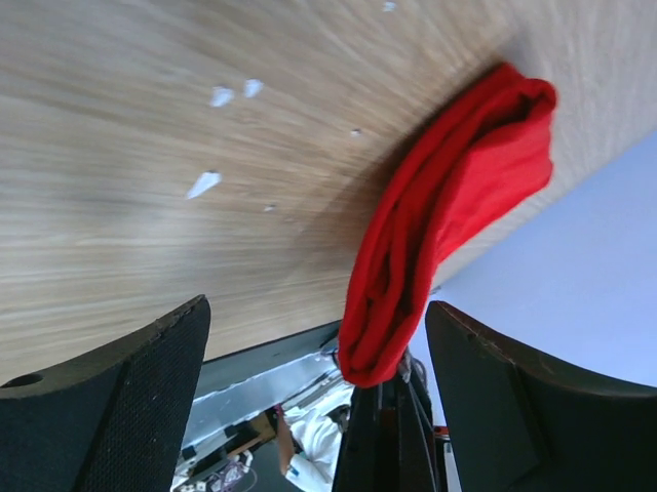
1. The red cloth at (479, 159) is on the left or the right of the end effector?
right
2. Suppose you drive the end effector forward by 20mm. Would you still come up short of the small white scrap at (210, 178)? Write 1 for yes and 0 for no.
1
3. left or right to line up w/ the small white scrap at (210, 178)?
left
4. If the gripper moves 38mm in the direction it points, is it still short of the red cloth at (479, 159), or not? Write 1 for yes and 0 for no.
1
